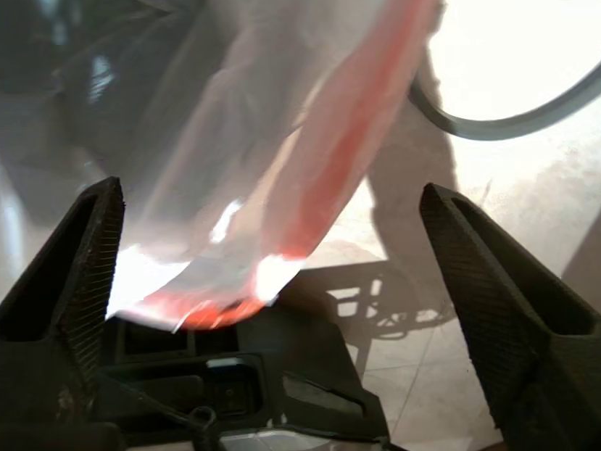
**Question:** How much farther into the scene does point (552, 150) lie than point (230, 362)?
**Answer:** 13.8 centimetres

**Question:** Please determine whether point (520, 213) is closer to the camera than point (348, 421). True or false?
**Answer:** False

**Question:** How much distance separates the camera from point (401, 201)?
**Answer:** 58.5 centimetres

